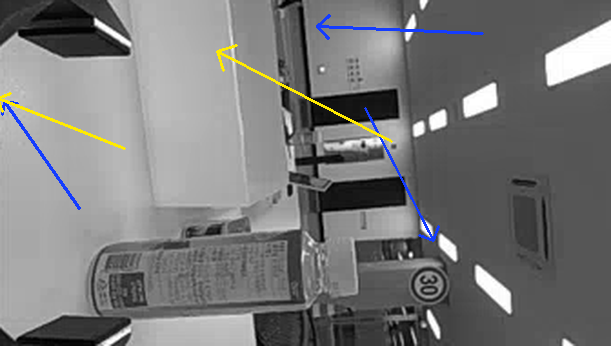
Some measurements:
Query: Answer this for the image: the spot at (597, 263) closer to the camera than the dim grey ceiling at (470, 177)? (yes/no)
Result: Yes.
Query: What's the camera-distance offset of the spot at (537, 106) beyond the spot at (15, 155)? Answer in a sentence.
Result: The spot at (537, 106) sits deeper in the scene than the spot at (15, 155), by 3.23 m.
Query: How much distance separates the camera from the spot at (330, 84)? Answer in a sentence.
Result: In camera coordinates, the spot at (330, 84) has a depth of 10.89 m.
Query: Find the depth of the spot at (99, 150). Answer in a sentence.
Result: Seen from the camera, the spot at (99, 150) lies at a depth of 0.37 m.
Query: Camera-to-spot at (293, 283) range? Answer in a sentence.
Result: The spot at (293, 283) has a depth from the camera of 0.29 m.
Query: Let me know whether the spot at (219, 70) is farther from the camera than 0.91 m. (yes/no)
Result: No.
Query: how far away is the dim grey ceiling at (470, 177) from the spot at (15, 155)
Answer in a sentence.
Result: The 3D distance between the spot at (15, 155) and the dim grey ceiling at (470, 177) comes to 6.06 m.
